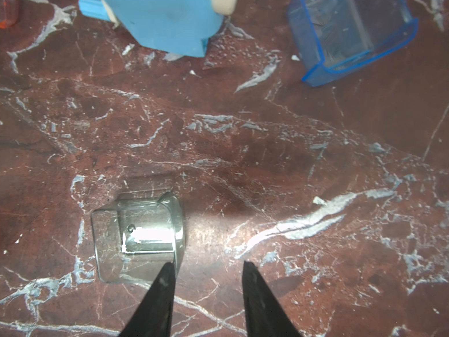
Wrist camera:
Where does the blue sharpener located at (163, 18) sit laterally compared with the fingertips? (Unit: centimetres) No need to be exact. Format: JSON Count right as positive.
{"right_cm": -2}
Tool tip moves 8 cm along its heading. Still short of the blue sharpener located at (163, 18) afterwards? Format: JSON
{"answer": false}
